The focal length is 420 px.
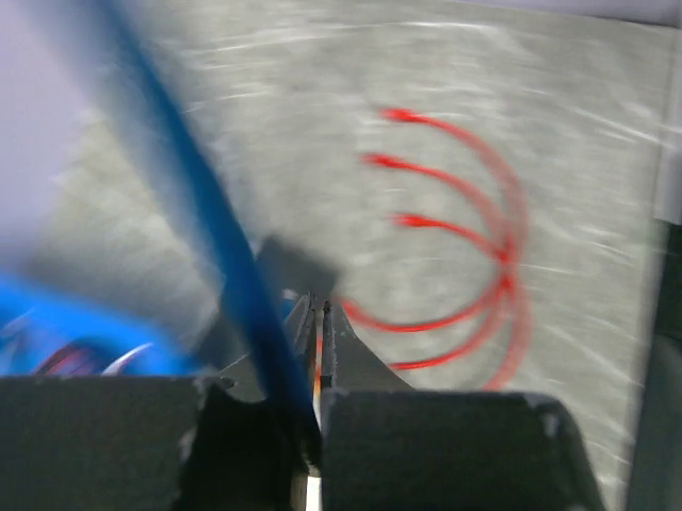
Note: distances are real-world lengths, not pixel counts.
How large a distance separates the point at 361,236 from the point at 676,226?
33.0 centimetres

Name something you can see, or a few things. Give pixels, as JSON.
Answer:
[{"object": "blue cable", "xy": [203, 193]}]

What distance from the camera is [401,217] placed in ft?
1.545

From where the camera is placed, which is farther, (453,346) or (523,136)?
(523,136)

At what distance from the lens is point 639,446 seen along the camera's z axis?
39.4cm

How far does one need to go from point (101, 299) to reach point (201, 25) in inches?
15.22

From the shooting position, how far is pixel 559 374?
0.417m

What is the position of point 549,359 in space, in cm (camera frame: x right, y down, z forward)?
(21.4, 10.3, 42.1)

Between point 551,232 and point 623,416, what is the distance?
194mm

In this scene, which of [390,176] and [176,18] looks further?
[176,18]

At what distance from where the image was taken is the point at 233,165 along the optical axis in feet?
1.680

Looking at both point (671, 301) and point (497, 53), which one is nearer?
point (671, 301)

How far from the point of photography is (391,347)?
17.46 inches

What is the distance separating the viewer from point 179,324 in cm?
47.9

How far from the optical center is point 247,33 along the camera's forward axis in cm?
55.0

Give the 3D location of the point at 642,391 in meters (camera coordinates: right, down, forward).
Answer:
(0.296, 0.130, 0.404)

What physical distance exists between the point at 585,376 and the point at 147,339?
0.416m

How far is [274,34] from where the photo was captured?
21.43 inches
